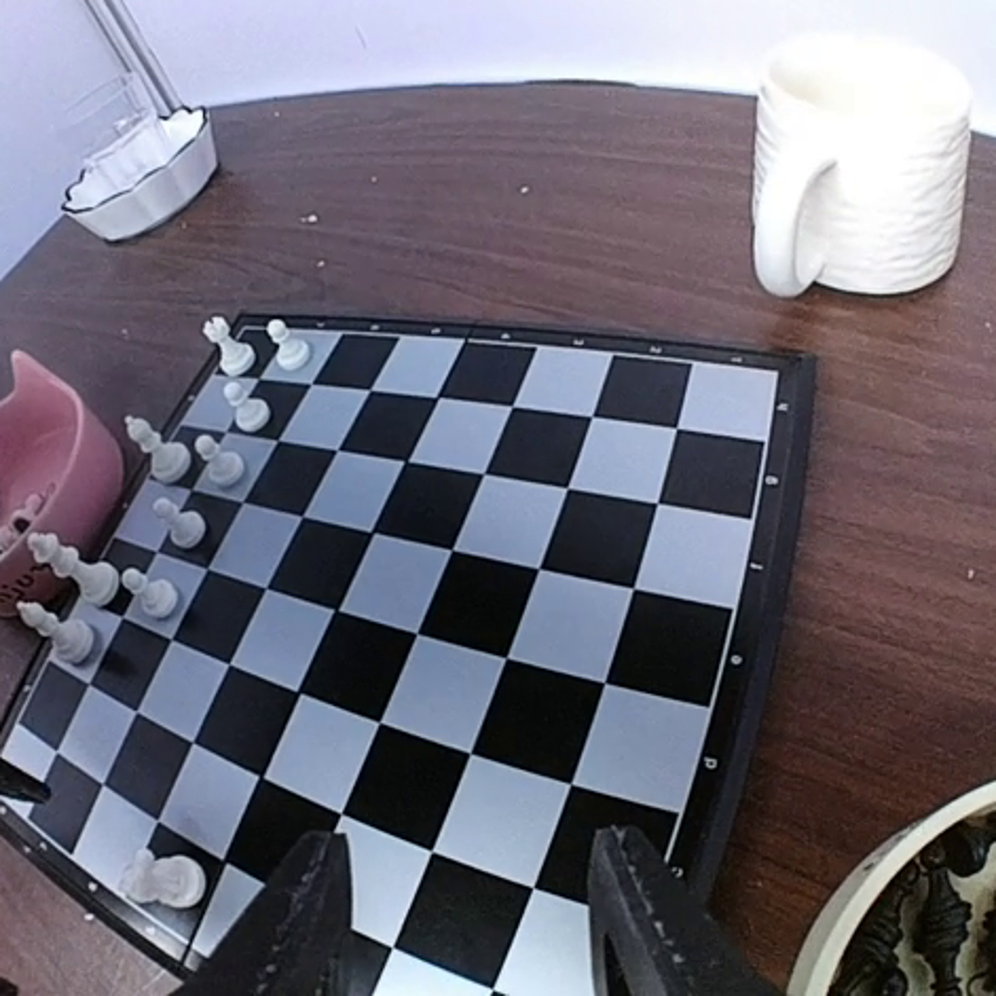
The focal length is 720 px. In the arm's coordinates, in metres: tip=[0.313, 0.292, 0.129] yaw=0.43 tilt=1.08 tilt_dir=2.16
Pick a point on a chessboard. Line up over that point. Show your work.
Chessboard: pixel (470, 637)
Spot straight below the gripper: (583, 900)
Error right in the picture ~ -0.030 m
Error up in the picture ~ 0.084 m
Picture right, in the arm's axes = (cos(yaw), sin(yaw)) = (cos(0.43), sin(0.43)) = (0.909, 0.417)
Picture up, in the arm's axes = (-sin(yaw), cos(yaw)) = (-0.417, 0.909)
Move = error right * picture right + error up * picture up = -0.030 * (0.909, 0.417) + 0.084 * (-0.417, 0.909) = (-0.062, 0.064) m
New position = tip + move = (0.313, 0.292) + (-0.062, 0.064) = (0.251, 0.356) m
Length of the move = sqrt((-0.062)**2 + 0.064**2) = 0.089 m
Lined up before moving (within 0.02 m)? 0.089 >= 0.02, so no
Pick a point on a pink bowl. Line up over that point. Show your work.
Pink bowl: pixel (37, 436)
Spot straight below the gripper: (583, 900)
Error right in the picture ~ -0.290 m
Error up in the picture ~ 0.238 m
Picture right, in the arm's axes = (cos(yaw), sin(yaw)) = (cos(0.43), sin(0.43)) = (0.909, 0.417)
Picture up, in the arm's axes = (-sin(yaw), cos(yaw)) = (-0.417, 0.909)
Move = error right * picture right + error up * picture up = -0.290 * (0.909, 0.417) + 0.238 * (-0.417, 0.909) = (-0.363, 0.095) m
New position = tip + move = (0.313, 0.292) + (-0.363, 0.095) = (-0.050, 0.387) m
Length of the move = sqrt((-0.363)**2 + 0.095**2) = 0.375 m
Lined up before moving (within 0.02 m)? 0.375 >= 0.02, so no
